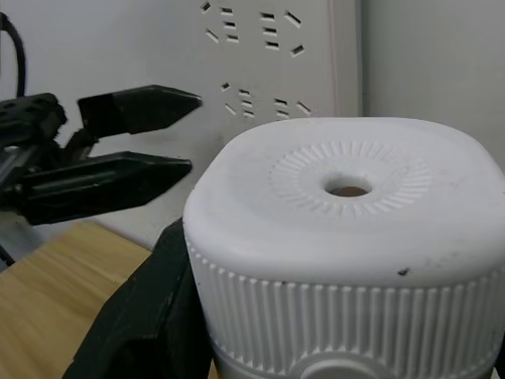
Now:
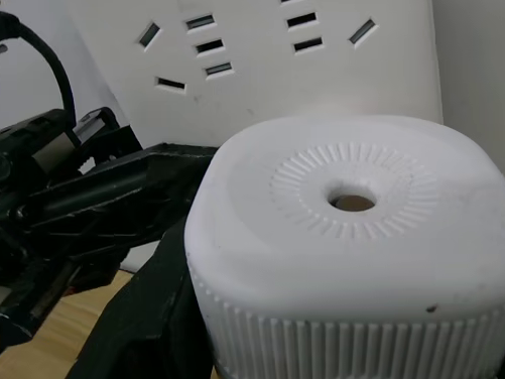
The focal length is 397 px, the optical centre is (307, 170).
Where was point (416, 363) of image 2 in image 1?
on the gripper
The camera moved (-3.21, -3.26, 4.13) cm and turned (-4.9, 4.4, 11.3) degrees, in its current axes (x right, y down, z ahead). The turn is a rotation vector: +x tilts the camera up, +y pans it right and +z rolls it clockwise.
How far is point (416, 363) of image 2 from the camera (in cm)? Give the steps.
In image 1: it moves with the camera, so can't triangulate
Depth by eye ≈ 5.9 cm
